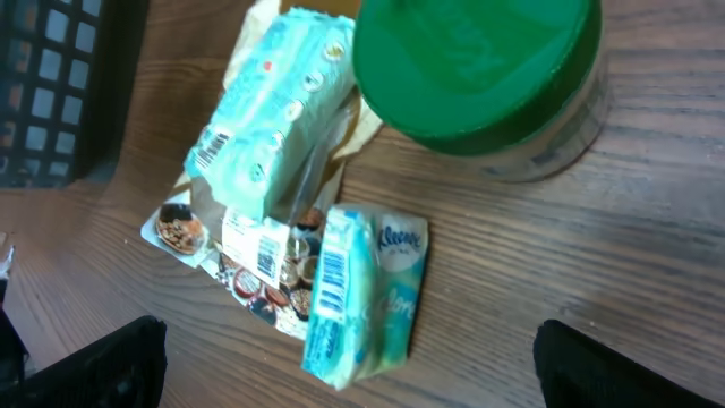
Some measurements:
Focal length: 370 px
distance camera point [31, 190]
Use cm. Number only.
61.0
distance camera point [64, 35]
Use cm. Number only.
34.2
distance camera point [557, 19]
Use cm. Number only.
8.3
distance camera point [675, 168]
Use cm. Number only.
13.2
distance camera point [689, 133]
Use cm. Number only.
13.1
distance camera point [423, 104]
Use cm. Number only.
10.1
